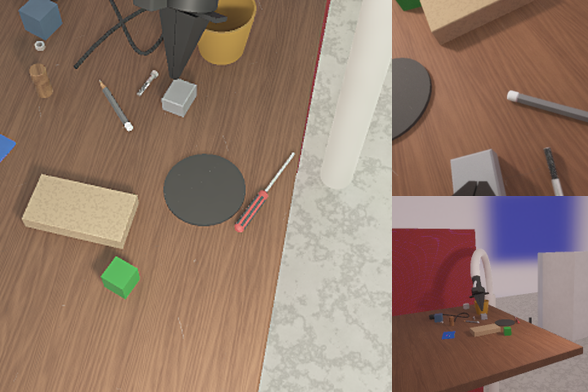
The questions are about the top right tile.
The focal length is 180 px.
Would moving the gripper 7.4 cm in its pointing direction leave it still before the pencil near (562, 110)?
no

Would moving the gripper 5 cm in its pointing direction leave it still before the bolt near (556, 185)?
no

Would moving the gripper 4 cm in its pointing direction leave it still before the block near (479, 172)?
no

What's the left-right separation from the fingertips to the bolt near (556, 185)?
right by 5.2 cm

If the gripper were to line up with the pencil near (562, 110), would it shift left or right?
right

